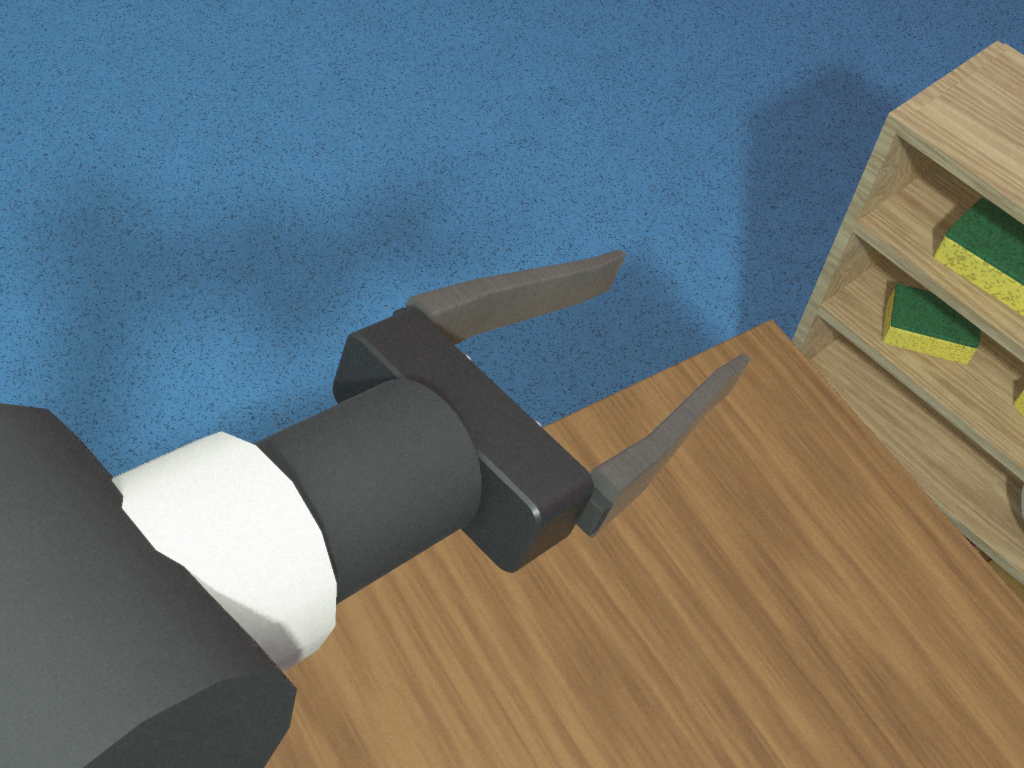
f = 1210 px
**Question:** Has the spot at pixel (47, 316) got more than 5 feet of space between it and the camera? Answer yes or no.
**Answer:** yes

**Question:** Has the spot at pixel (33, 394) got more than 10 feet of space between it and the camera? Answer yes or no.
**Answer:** no

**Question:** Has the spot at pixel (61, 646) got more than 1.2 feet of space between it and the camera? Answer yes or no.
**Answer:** no

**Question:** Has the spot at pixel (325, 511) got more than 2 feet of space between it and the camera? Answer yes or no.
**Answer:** no

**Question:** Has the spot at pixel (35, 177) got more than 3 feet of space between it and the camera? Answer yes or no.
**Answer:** yes

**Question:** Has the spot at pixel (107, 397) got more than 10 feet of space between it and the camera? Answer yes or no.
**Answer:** no

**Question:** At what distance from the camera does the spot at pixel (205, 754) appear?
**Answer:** 1 foot

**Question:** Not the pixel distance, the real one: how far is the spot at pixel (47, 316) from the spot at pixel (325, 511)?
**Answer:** 5 feet

